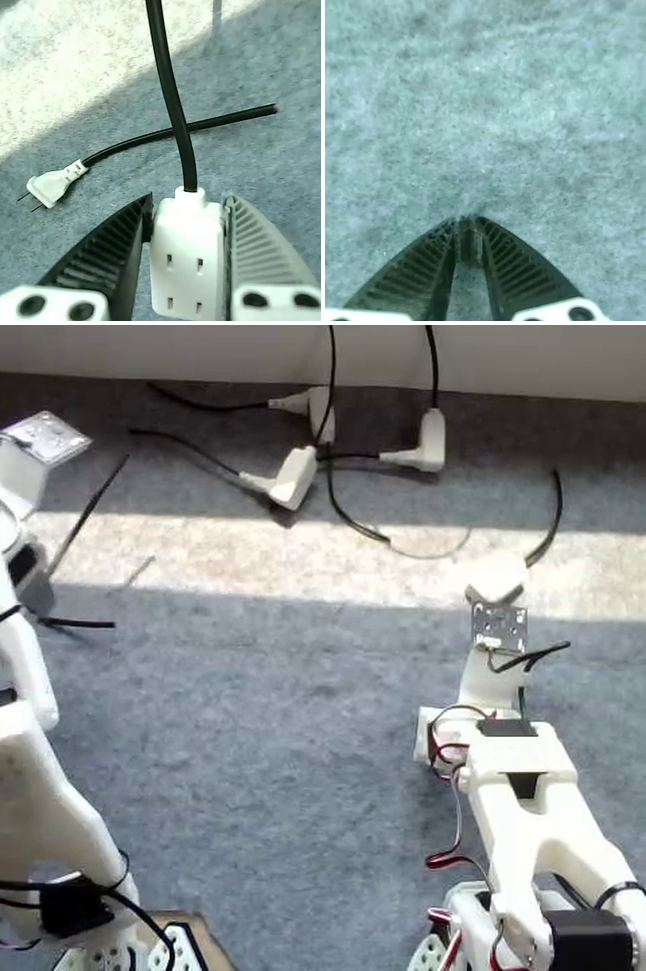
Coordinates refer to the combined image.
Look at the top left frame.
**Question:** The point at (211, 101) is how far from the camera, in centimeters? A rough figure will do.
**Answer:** Depth: 18 centimeters.

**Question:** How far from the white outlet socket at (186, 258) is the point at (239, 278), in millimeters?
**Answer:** 38 millimeters or so.

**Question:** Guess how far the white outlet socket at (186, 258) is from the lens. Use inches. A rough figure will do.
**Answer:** I'd estimate 5 inches.

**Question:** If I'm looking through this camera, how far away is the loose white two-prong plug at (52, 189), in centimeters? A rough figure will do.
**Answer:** It's 21 centimeters away.

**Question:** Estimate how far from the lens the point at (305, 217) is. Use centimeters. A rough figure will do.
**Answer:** Approximately 20 centimeters.

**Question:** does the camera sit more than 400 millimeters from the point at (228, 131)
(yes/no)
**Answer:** No

